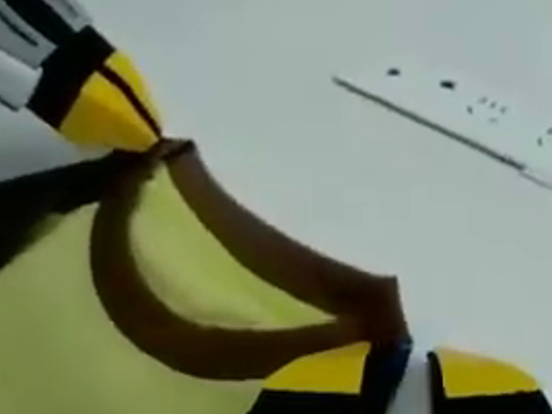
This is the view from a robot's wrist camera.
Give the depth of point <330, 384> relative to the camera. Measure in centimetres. 9.4
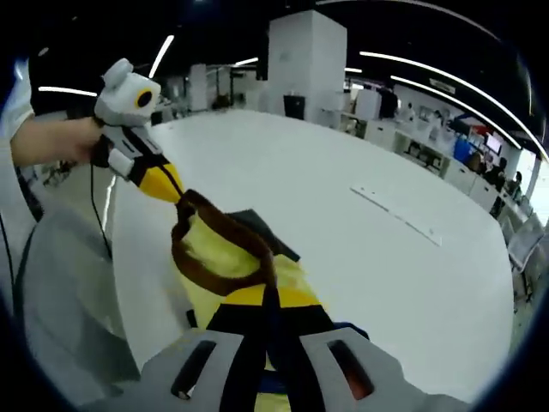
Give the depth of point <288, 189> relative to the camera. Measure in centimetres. 44.7
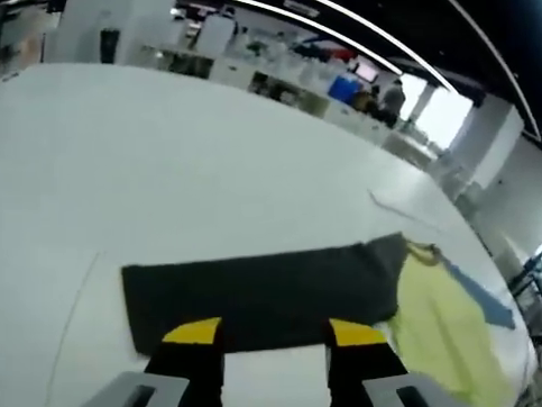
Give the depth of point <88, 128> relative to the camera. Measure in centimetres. 33.3
